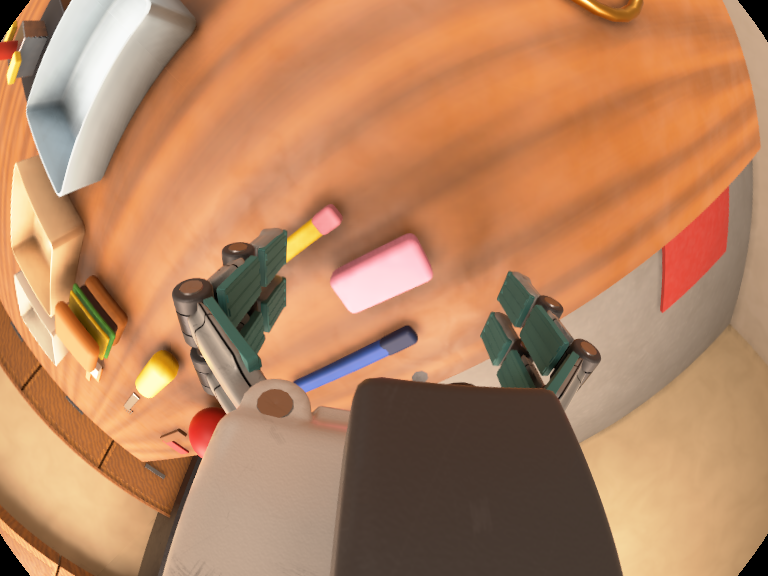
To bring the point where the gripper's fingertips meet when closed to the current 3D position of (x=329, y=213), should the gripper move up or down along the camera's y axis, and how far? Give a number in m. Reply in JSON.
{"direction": "up", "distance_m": 0.041}

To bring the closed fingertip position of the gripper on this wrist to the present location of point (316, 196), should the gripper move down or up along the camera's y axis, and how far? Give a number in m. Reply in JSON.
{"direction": "up", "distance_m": 0.054}

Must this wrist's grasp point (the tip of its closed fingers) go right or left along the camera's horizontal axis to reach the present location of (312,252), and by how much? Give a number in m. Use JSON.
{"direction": "left", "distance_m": 0.052}

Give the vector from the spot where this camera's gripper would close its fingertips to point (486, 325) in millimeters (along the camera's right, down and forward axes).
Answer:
(56, 23, 8)

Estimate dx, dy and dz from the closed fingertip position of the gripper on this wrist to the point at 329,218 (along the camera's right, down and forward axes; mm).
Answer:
(-36, -39, -1)

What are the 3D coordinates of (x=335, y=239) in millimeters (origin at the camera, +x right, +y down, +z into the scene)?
(-30, -30, 168)

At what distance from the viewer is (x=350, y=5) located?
0.308 feet

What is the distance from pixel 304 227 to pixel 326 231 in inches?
0.56

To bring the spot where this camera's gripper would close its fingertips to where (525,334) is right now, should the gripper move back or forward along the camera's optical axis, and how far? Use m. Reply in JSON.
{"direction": "back", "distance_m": 0.034}

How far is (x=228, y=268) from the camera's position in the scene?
0.09 meters

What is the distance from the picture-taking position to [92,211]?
0.15 m

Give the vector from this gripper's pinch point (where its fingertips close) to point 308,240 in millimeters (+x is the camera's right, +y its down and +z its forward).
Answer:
(-50, -28, 8)

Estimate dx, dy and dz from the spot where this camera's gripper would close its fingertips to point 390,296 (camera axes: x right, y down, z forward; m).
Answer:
(-0.002, 0.005, 0.019)

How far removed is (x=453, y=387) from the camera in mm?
33

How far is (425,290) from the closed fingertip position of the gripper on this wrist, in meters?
0.04

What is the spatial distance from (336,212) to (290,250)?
0.04m

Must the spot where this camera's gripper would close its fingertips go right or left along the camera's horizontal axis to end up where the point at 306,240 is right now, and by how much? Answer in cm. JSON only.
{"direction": "left", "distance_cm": 5.2}

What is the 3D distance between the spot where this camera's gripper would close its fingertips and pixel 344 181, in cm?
6.8

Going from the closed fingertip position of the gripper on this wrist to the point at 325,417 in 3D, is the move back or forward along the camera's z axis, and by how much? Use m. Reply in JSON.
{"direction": "back", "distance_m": 0.097}
